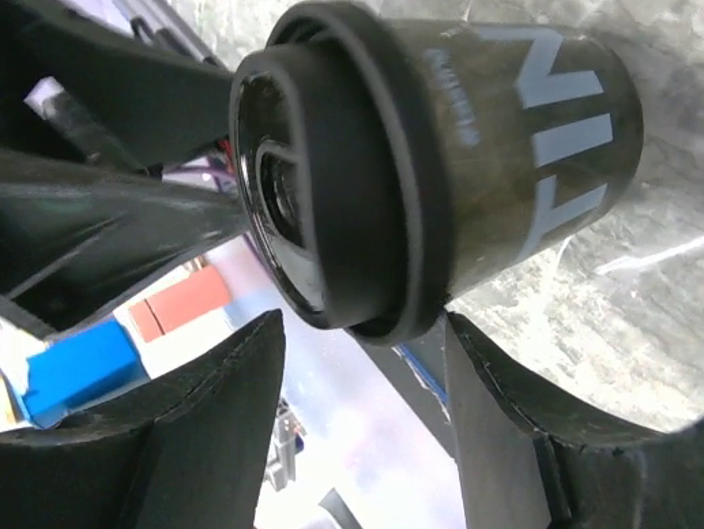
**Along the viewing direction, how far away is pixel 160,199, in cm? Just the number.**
16.6

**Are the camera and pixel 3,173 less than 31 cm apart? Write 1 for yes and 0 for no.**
1

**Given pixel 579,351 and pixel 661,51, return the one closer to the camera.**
pixel 661,51

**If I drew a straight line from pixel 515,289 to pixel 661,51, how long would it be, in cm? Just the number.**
12.7

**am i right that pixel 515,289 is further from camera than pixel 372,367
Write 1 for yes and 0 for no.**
0

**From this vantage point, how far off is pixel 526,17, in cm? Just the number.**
18.1

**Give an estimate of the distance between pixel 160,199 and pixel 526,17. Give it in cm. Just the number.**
13.7

